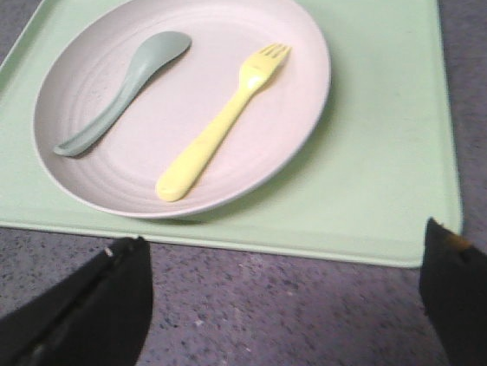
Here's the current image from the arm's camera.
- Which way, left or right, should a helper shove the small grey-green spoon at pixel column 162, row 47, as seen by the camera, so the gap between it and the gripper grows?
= left
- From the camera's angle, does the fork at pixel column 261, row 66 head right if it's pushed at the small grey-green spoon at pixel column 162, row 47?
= no
